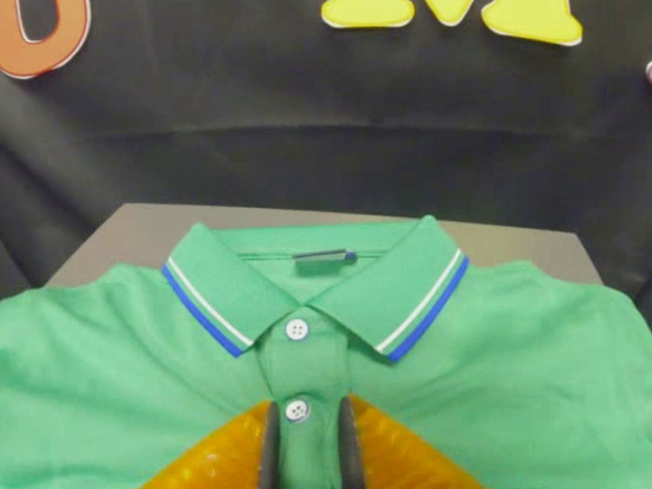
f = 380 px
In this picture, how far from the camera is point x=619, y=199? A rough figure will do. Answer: ~560 mm.
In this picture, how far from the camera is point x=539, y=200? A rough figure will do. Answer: ~591 mm.
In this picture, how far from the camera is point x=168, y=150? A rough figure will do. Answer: ~594 mm.
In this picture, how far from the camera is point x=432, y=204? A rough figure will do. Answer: ~622 mm.
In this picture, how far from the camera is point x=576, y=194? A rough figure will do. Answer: ~570 mm.
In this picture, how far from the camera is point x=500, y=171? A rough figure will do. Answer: ~567 mm.
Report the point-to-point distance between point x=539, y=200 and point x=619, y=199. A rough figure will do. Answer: ~190 mm.
